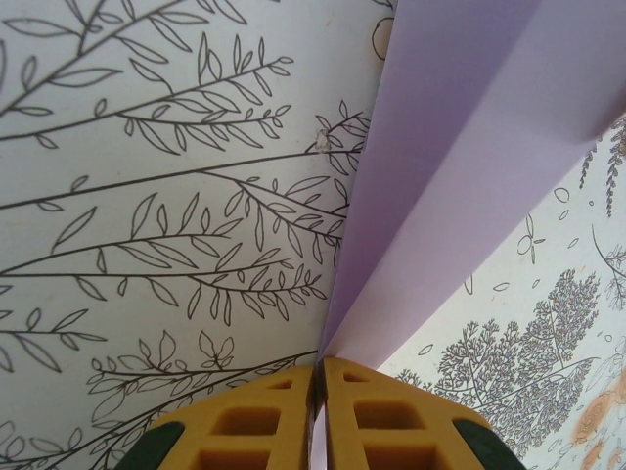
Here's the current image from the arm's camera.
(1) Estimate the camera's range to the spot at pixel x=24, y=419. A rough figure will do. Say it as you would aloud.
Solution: sixty-five millimetres
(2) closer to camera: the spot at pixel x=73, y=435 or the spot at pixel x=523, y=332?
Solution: the spot at pixel x=73, y=435
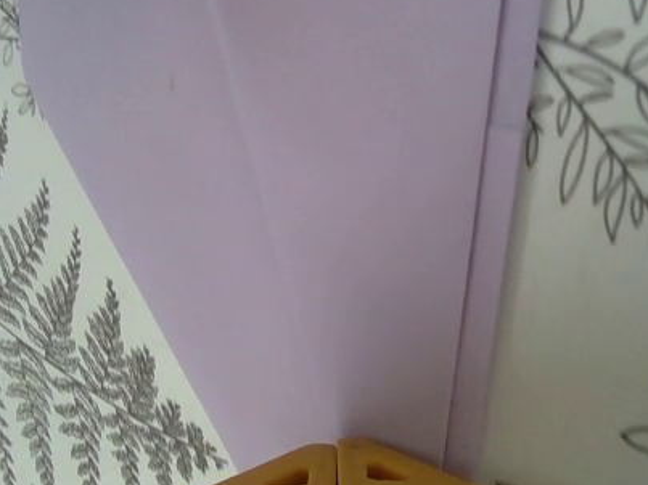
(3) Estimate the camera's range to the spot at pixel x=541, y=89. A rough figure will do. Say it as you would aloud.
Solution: sixty-eight millimetres
